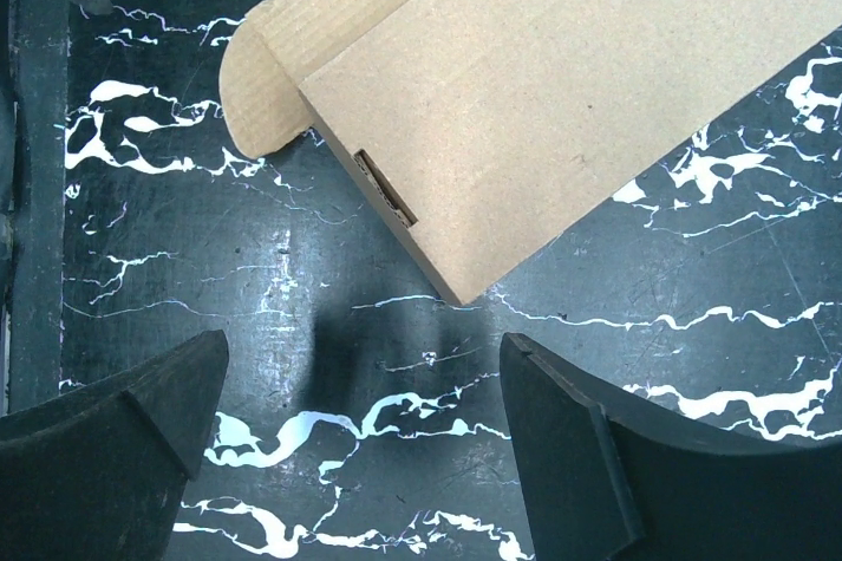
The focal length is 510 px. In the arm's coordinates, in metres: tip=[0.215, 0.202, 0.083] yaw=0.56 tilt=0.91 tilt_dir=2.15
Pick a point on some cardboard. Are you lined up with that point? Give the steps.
Cardboard: at (494, 103)
Where the gripper would land if lowered vertically: (370, 330)
Error right in the image ≈ 0.043 m
Error up in the image ≈ 0.076 m
Image right, in the arm's axes = (cos(yaw), sin(yaw)) = (cos(0.56), sin(0.56)) = (0.847, 0.531)
Image up, in the arm's axes = (-sin(yaw), cos(yaw)) = (-0.531, 0.847)
Move = error right × image right + error up × image up = 0.043 × (0.847, 0.531) + 0.076 × (-0.531, 0.847) = (-0.004, 0.087) m
Goal = tip + move = (0.215, 0.202) + (-0.004, 0.087) = (0.211, 0.289) m
Length of the move = √((-0.004)² + 0.087²) = 0.087 m
Lined up (within 0.02 m)? 0.087 ≥ 0.02, so no
